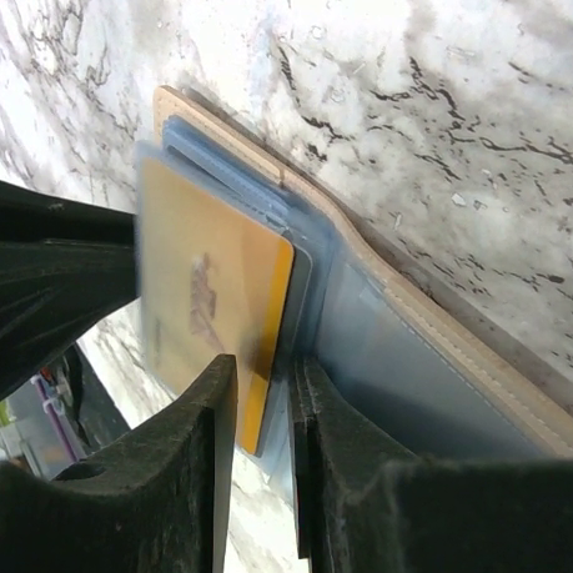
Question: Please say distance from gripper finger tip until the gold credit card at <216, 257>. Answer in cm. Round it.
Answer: 3 centimeters.

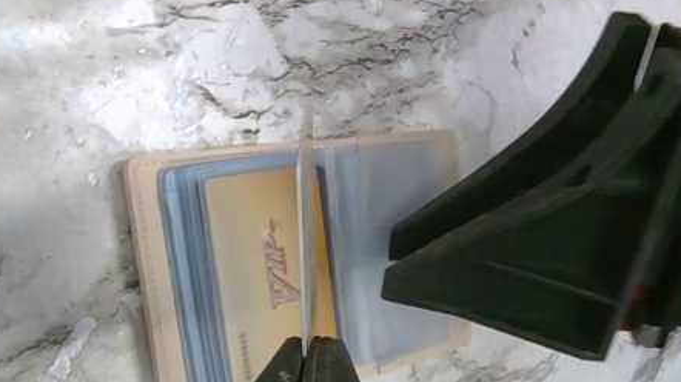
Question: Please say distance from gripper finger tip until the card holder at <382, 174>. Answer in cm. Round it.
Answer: 15 centimeters.

